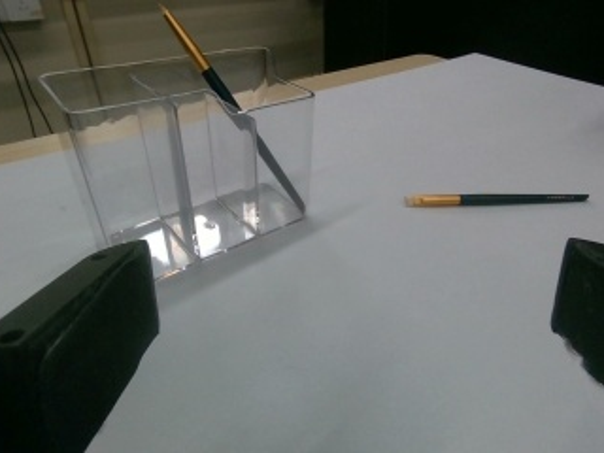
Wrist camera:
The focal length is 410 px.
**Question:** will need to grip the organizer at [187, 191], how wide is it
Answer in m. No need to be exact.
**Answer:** Best guess: 0.12m.

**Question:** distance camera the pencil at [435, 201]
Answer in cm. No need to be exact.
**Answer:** The camera is 30cm from the pencil at [435, 201].

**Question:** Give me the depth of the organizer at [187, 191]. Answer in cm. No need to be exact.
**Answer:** About 21cm from the camera.

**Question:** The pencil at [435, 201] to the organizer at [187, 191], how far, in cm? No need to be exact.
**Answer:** Looks like 18cm.

